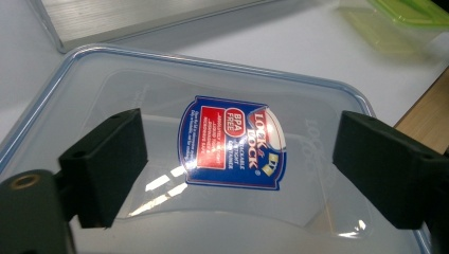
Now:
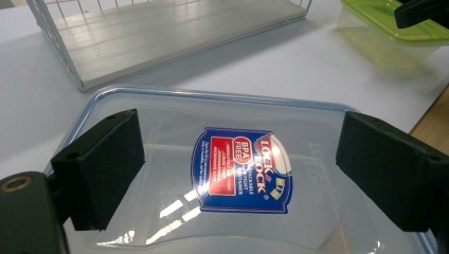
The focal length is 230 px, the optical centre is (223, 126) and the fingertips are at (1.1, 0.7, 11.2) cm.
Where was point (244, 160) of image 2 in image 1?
[236, 133]
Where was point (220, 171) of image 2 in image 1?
[210, 143]
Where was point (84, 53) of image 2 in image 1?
[63, 10]
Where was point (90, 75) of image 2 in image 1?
[70, 35]
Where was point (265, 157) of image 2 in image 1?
[258, 131]
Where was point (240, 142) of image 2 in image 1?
[233, 113]
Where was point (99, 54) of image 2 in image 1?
[81, 12]
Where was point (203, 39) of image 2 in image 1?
[198, 6]
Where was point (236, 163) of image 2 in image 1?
[228, 135]
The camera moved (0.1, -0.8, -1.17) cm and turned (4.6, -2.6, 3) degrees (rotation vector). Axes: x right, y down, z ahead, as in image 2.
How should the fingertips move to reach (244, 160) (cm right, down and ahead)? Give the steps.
In image 1: (236, 133)
Lens distortion: small
Without the rotation = (236, 133) rotated by (-4.6, 2.6, -3) degrees = (247, 151)
Parallax in y = 151 - 160 = -9 px, too small to triangulate
Depth: about 12.4 cm
Right of the camera = (x - centre x) * depth / focal length = (244 - 223) * 12.4 / 230 = 1.1 cm
Down from the camera = (y - centre y) * depth / focal length = (160 - 126) * 12.4 / 230 = 1.8 cm
Offset = (right, down, depth) - fingertips = (1.1, 1.8, 12.4) - (1.1, 0.7, 11.2) = (0.0, 1.1, 1.2) cm
Between the fingers? maybe
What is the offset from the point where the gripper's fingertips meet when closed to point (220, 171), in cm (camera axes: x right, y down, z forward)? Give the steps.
In image 1: (210, 143)
Lens distortion: small
Without the rotation = (210, 143) rotated by (-4.6, 2.6, -3) degrees = (222, 162)
Parallax in y = 162 - 171 = -9 px, too small to triangulate
Depth: about 11.9 cm
Right of the camera = (x - centre x) * depth / focal length = (220 - 223) * 11.9 / 230 = -0.2 cm
Down from the camera = (y - centre y) * depth / focal length = (171 - 126) * 11.9 / 230 = 2.3 cm
Offset = (right, down, depth) - fingertips = (-0.2, 2.3, 11.9) - (1.1, 0.7, 11.2) = (-1.3, 1.6, 0.7) cm
Between the fingers? no
